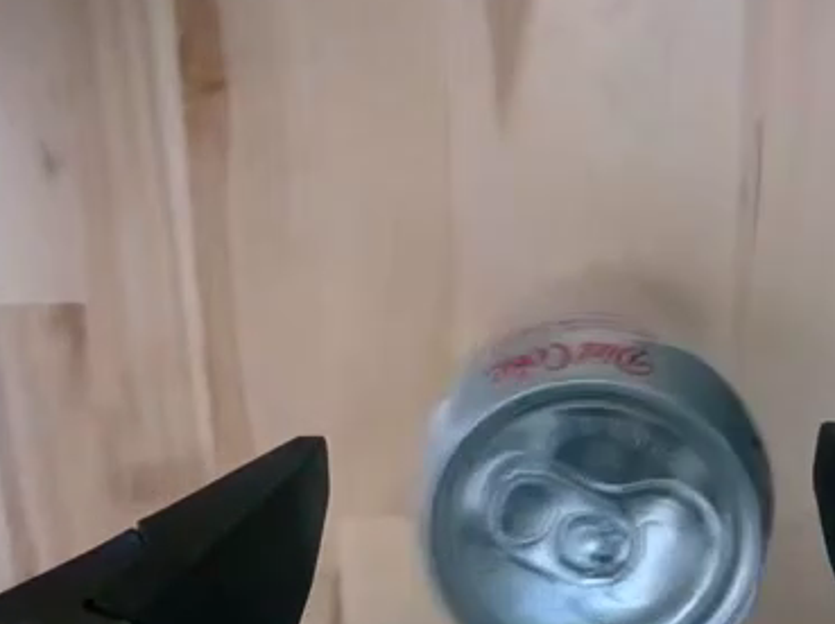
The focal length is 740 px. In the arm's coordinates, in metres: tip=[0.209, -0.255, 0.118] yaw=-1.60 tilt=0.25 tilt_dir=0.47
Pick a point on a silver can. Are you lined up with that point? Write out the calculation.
Silver can: at (596, 509)
Going straight down, the gripper lands at: (553, 439)
Gap right in the picture ≈ 0.008 m
Gap up in the picture ≈ -0.012 m
Picture right, in the arm's axes = (cos(yaw), sin(yaw)) = (cos(-1.60), sin(-1.60)) = (-0.029, -1.000)
Picture up, in the arm's axes = (-sin(yaw), cos(yaw)) = (1.000, -0.029)
Move = gap right × picture right + gap up × picture up = 0.008 × (-0.029, -1.000) + (-0.012) × (1.000, -0.029) = (-0.012, -0.008) m
Target = tip + move = (0.209, -0.255) + (-0.012, -0.008) = (0.197, -0.263) m
Length of the move = √((-0.012)² + (-0.008)²) = 0.014 m
Lined up (within 0.02 m)? 0.014 < 0.02, so yes
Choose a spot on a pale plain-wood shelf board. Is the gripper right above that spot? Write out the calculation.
Pale plain-wood shelf board: at (184, 170)
Going straight down, the gripper lands at: (553, 439)
Gap right in the picture ≈ -0.128 m
Gap up in the picture ≈ 0.058 m
Picture right, in the arm's axes = (cos(yaw), sin(yaw)) = (cos(-1.60), sin(-1.60)) = (-0.029, -1.000)
Picture up, in the arm's axes = (-sin(yaw), cos(yaw)) = (1.000, -0.029)
Move = gap right × picture right + gap up × picture up = -0.128 × (-0.029, -1.000) + 0.058 × (1.000, -0.029) = (0.062, 0.126) m
Target = tip + move = (0.209, -0.255) + (0.062, 0.126) = (0.271, -0.129) m
Length of the move = √(0.062² + 0.126²) = 0.140 m
Lined up (within 0.02 m)? 0.140 ≥ 0.02, so no
